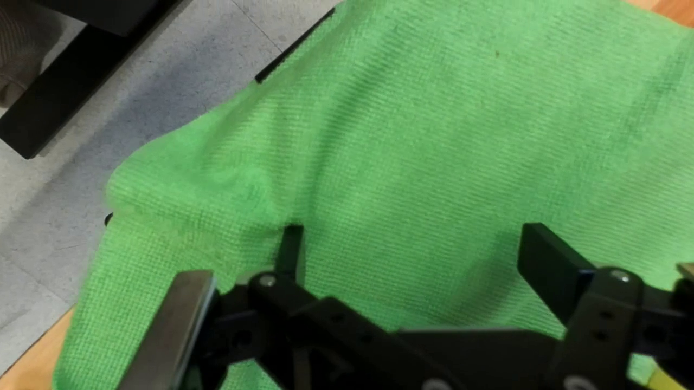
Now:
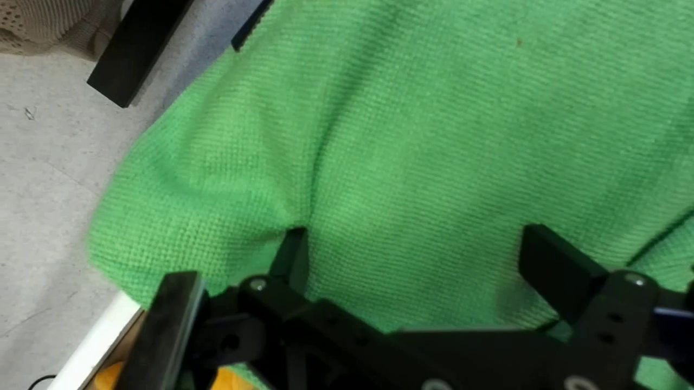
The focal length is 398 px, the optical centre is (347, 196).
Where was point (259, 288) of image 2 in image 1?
on the gripper
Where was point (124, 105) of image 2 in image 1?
[31, 155]
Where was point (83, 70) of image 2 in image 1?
out of view
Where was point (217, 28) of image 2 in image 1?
[142, 94]
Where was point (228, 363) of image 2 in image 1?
on the gripper
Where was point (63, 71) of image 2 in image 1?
out of view
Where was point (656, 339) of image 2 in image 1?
on the gripper
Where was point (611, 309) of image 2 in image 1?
on the gripper
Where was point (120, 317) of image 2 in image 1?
out of view
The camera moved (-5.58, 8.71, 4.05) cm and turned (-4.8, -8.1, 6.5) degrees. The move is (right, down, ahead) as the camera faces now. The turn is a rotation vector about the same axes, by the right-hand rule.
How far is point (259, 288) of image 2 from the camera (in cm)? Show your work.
Same point in image 1: it moves with the camera, so can't triangulate
Depth ≈ 11.0 cm
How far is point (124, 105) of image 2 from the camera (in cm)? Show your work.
Same point in image 1: (31, 155)
Lens distortion: small
Without the rotation = (31, 155) rotated by (4.8, 8.1, -6.5) degrees = (108, 157)
Parallax in y = 157 - 105 = 52 px
Pixels from centre = 157 - 196 = -39 px
Depth = (focal length × move down - pixels from centre × move ahead) / parallax = (398 × 8.71 - (-39) × 4.05) / 52 = (3466.58 - (-157.95)) / 52 = 3624.53 / 52 = 69.7 cm
